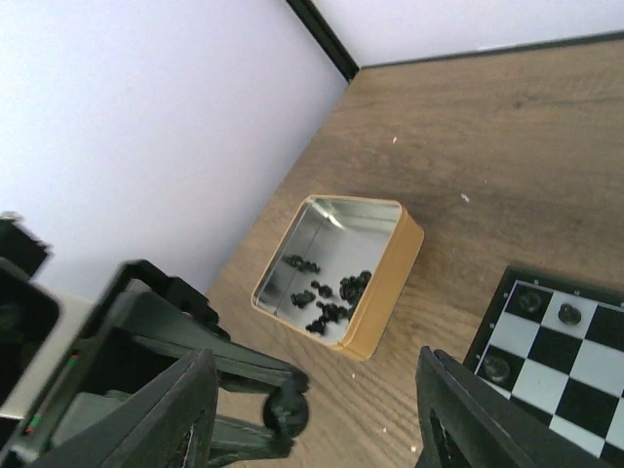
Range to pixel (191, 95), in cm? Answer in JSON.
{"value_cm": 67.4}
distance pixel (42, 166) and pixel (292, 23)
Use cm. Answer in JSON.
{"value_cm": 51.8}
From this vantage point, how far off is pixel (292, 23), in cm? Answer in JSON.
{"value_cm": 74.8}
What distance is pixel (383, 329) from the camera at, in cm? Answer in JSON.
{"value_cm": 43.2}
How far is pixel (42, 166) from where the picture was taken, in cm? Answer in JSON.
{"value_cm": 57.5}
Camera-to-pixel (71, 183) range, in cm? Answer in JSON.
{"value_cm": 60.3}
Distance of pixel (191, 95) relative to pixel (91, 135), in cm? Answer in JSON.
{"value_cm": 18.0}
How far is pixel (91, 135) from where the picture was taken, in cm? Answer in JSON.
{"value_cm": 60.1}
